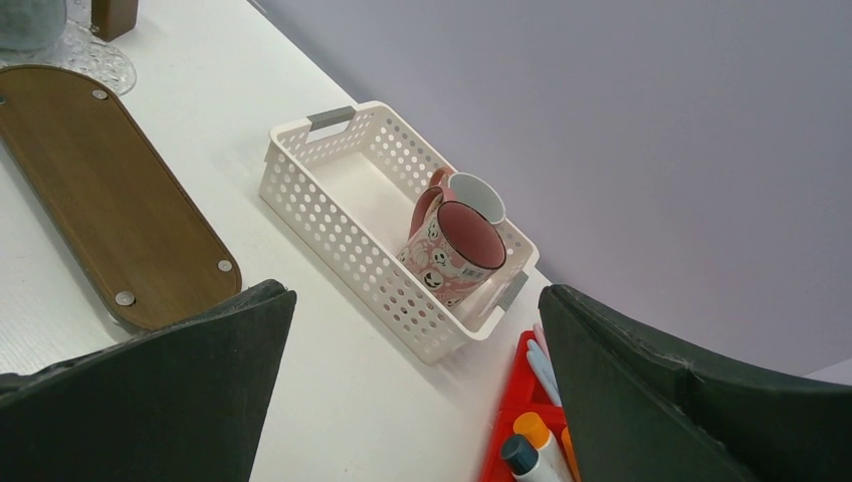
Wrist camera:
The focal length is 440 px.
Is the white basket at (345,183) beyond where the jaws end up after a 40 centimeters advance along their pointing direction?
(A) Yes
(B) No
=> B
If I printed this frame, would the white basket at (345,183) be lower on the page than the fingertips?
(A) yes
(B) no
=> B
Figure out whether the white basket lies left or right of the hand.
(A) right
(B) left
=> B
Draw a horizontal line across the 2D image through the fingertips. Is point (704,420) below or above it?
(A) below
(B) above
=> A
